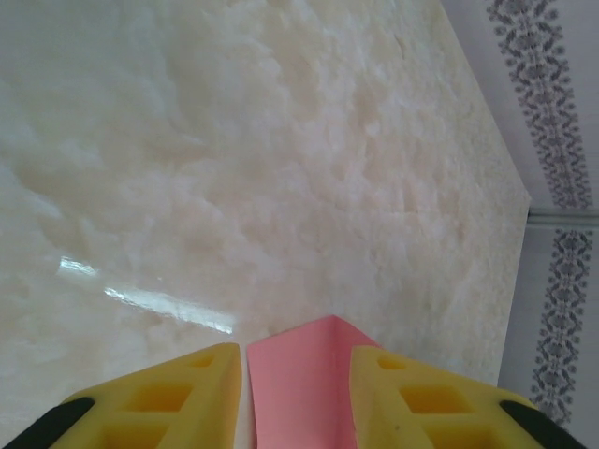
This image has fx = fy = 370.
In a straight line, how far is the pink paper at pixel 300,365 from the fingertips in inches? Tell me briefly.
Answer:
The pink paper at pixel 300,365 is 8.9 inches away.
